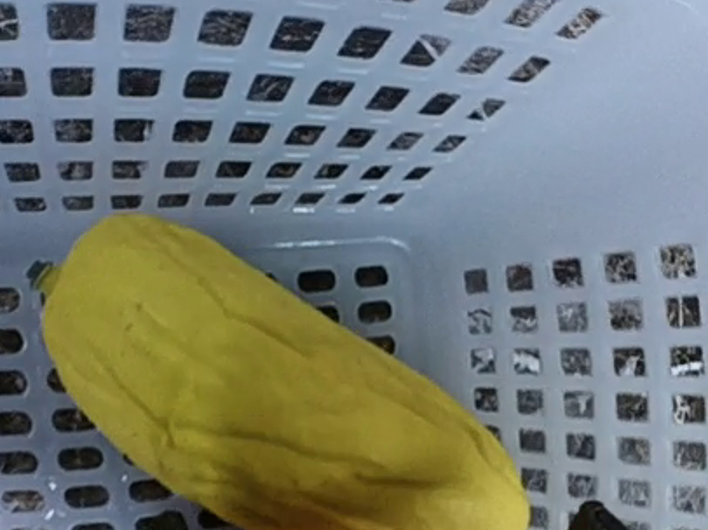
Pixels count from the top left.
the point at (213,54) depth (from camera): 81 millimetres
deeper object, the point at (285,520) vs the point at (100,2): the point at (285,520)
the point at (555,121)/the point at (210,100) farther from lens: the point at (555,121)
3D distance between the point at (100,2) and the point at (640,42): 86 millimetres
which farther the point at (281,231) vs the point at (640,42): the point at (281,231)
real distance the point at (555,121) to the point at (210,100): 69 millimetres
